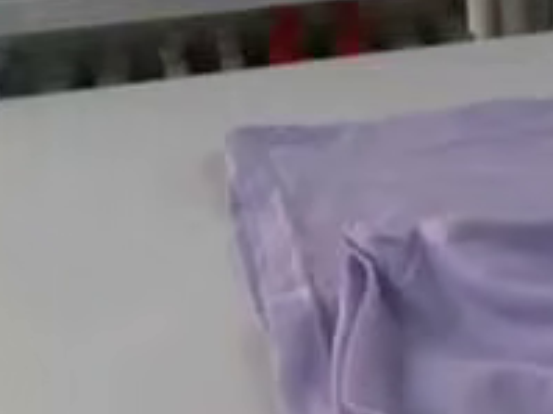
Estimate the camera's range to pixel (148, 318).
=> around 13.2 in
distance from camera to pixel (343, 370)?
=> around 10.5 in
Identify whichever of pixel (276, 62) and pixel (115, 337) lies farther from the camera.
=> pixel (276, 62)
